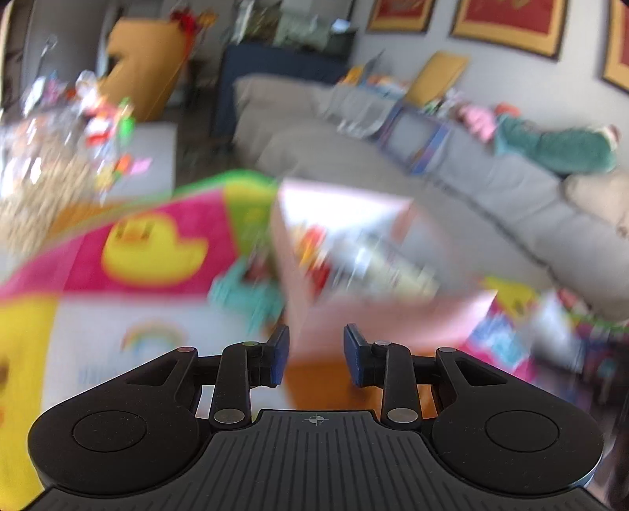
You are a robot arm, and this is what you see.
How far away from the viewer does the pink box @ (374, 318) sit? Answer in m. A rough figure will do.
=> Around 0.22 m.
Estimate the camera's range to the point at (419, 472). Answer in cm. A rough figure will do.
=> Around 4 cm.
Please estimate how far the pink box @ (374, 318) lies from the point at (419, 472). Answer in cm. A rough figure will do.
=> Around 19 cm.
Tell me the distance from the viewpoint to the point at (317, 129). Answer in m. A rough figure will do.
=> Around 1.32 m.
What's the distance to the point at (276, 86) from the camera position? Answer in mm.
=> Around 1745 mm.
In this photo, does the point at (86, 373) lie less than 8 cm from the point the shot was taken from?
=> No.
